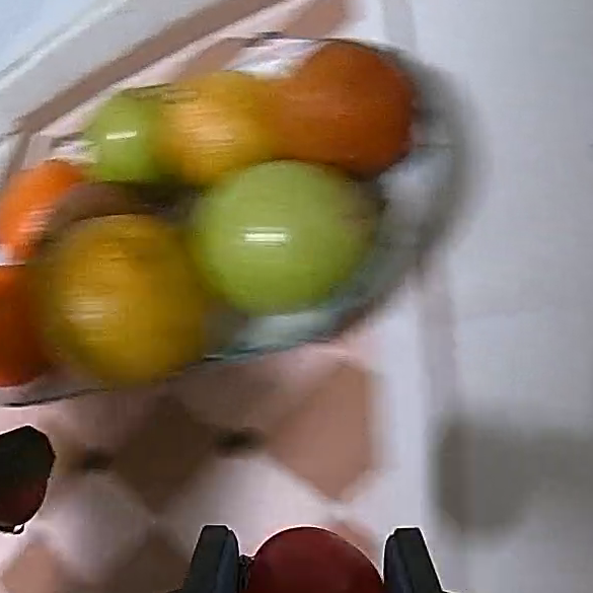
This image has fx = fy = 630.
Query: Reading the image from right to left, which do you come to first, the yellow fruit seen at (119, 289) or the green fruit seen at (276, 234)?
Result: the green fruit
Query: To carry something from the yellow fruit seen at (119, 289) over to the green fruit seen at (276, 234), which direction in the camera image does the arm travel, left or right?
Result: right
